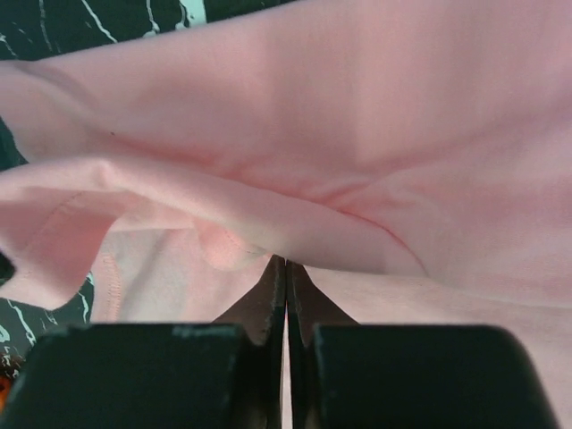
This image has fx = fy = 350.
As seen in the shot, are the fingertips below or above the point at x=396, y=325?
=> Above.
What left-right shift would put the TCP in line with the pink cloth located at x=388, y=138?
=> Right 0.04 m.
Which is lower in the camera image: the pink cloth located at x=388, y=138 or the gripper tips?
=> The gripper tips.
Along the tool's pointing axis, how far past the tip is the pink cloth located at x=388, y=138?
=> 0.02 m.
